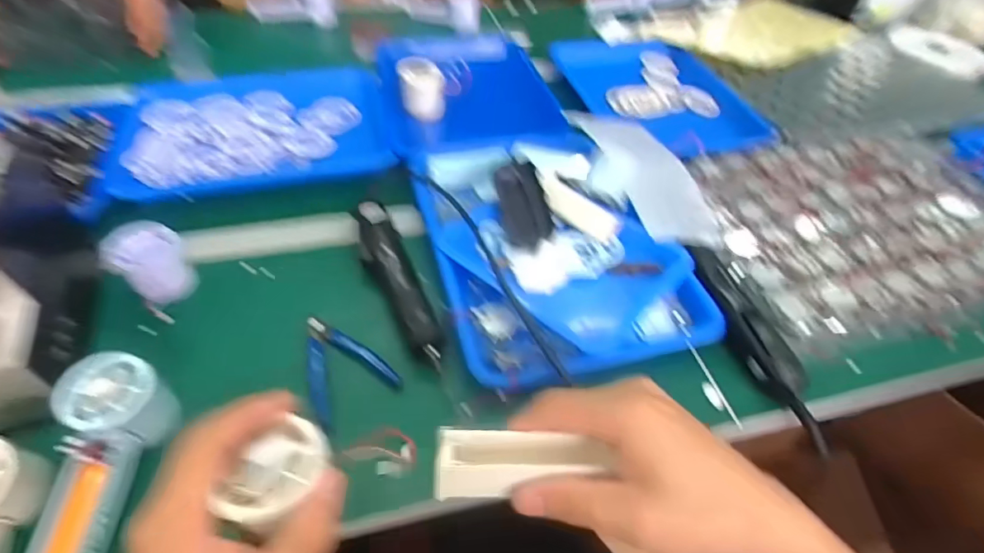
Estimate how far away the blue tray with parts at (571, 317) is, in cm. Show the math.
Opposite edges: (453, 318), (692, 260)
True size across the view ≈ 26.7 cm
Size in pixels = √((692 - 453)² + (318 - 260)²) = 246 px
Focal length ≈ 490 px
Distance = focal length × true size / size in pixels = 490 × 26.7 / 246 = 53.2 cm
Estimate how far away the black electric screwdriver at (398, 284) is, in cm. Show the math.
Opposite edges: (359, 202), (434, 367)
True size across the view ≈ 18.0 cm
Size in pixels = √((434 - 359)² + (367 - 202)²) = 181 px
Distance = focal length × true size / size in pixels = 490 × 18.0 / 181 = 48.7 cm
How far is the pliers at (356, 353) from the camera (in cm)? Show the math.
Opposite edges: (328, 325), (328, 435)
True size across the view ≈ 9.9 cm
Size in pixels = 435 - 325 = 110 px
Distance = focal length × true size / size in pixels = 490 × 9.9 / 110 = 44.1 cm
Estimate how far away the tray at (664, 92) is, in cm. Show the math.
Opposite edges: (558, 41), (760, 143)
True size across the view ≈ 36.5 cm
Size in pixels = √((760 - 558)² + (143 - 41)²) = 226 px
Distance = focal length × true size / size in pixels = 490 × 36.5 / 226 = 79.1 cm
